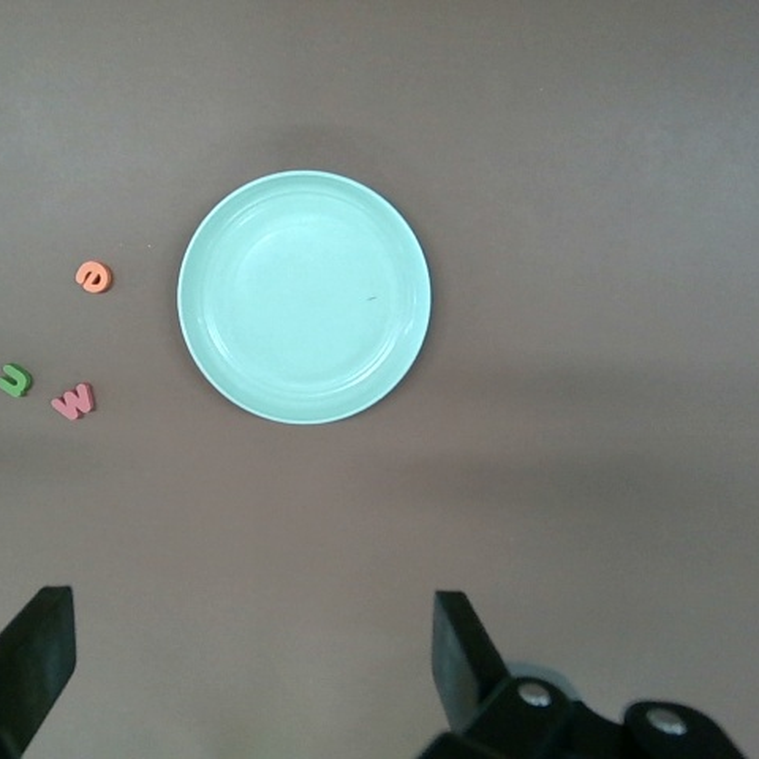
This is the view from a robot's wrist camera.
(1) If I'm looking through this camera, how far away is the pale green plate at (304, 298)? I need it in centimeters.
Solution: 50.0 cm
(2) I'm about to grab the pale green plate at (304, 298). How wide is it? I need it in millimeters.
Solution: 199 mm
